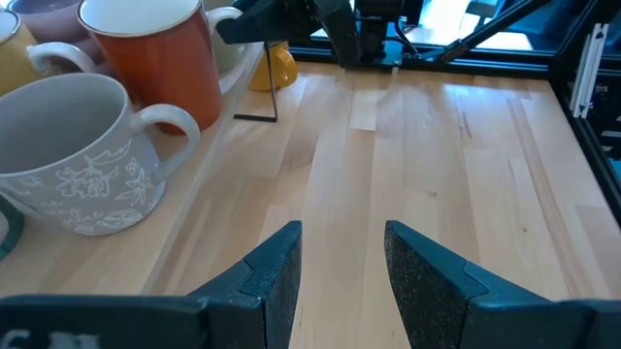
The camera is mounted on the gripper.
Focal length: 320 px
**Question:** Tell me the sideways offset of the teal-sided mug at [12, 217] relative to the end effector.
**Answer:** Left by 26.4 cm.

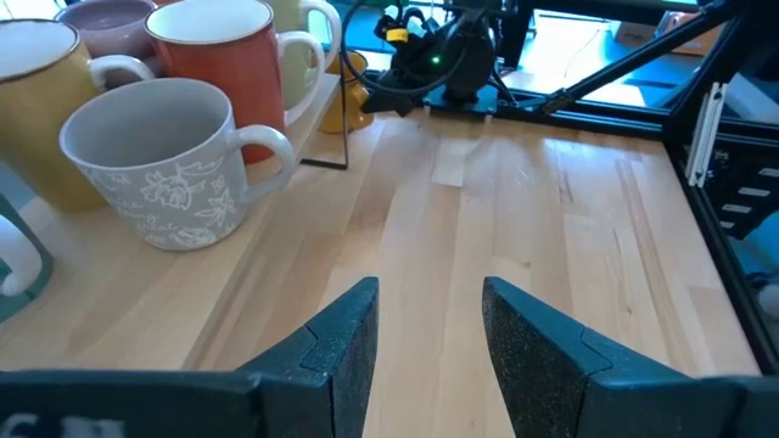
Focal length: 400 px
**Question:** Tell me the sideways offset of the red-orange mug at [220, 48] relative to the end effector.
**Answer:** Left by 13.1 cm.

